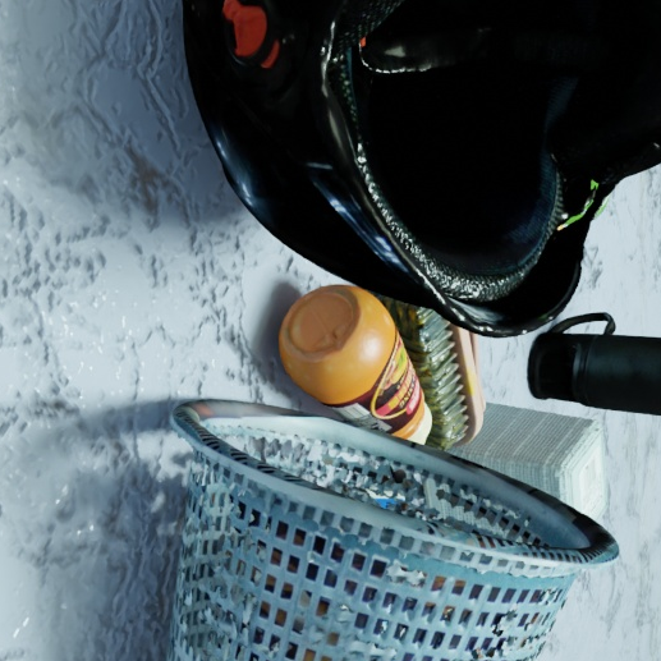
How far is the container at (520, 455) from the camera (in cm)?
85.8
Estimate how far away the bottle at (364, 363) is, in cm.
70.1
